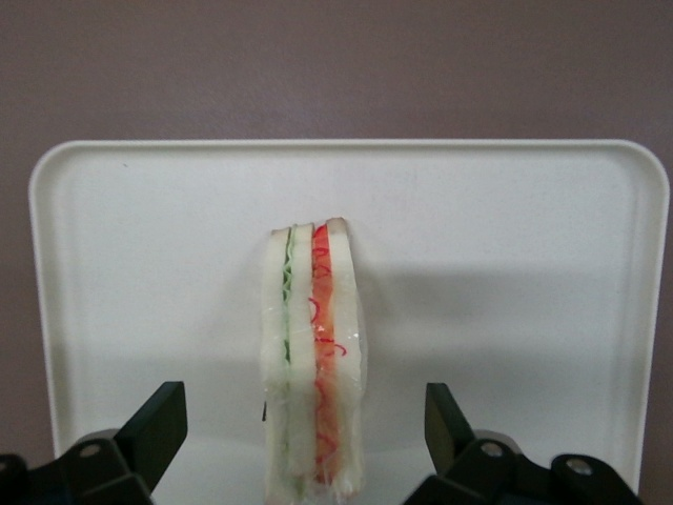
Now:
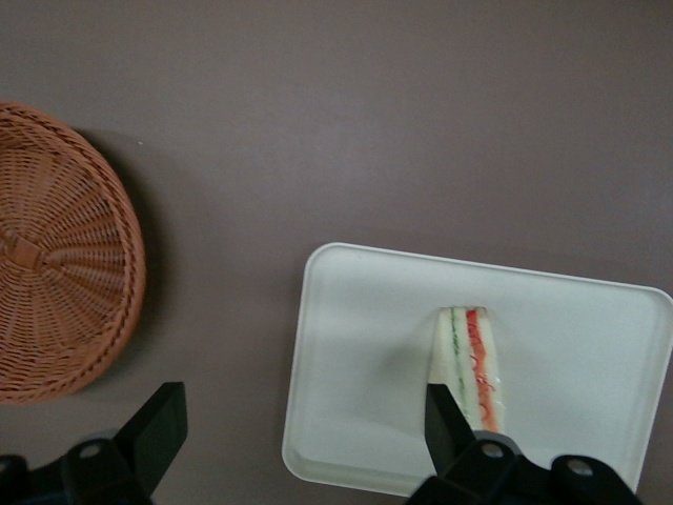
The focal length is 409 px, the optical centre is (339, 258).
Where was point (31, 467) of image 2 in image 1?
on the gripper
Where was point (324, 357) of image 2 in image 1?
[103, 340]
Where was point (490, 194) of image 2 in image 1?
[320, 20]
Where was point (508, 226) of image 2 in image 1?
[360, 72]
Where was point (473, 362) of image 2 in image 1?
[312, 309]
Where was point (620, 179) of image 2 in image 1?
out of view
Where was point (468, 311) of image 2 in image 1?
[316, 229]
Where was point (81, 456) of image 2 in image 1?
on the gripper
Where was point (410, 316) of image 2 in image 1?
[226, 251]
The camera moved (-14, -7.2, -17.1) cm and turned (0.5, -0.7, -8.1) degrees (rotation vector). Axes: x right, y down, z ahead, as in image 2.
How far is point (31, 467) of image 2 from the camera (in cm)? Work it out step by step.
Same point in image 1: it moves with the camera, so can't triangulate
Depth by eye ≈ 47.3 cm
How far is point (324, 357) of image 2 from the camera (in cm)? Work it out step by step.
Same point in image 1: (103, 340)
Lens distortion: small
Without the rotation = (103, 340) rotated by (-0.5, 0.7, 8.1) degrees = (100, 310)
Disparity in x = 100 − 324 = -224 px
Pixels from centre = 100 − 339 = -239 px
Depth = (focal length × move right − pixels from centre × move ahead) / disparity = (409 × (-14) − (-239) × (-17.1)) / (-224) = (-5726 − 4086.9) / (-224) = -9812.9 / (-224) = 43.8 cm
